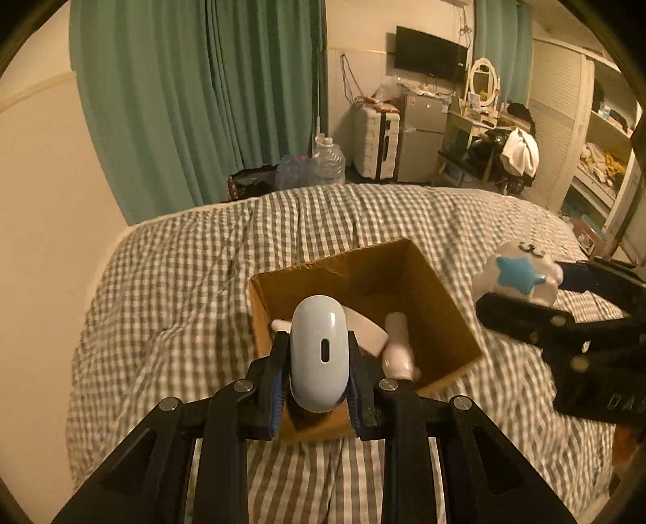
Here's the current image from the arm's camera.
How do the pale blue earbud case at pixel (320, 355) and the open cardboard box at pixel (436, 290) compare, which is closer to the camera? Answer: pale blue earbud case
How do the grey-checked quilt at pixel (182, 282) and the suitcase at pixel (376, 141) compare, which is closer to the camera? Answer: grey-checked quilt
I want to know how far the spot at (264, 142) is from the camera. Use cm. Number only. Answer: 196.7
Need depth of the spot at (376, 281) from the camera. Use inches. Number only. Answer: 13.8
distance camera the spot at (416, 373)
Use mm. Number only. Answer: 266
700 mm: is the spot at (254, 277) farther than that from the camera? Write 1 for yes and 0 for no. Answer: 0
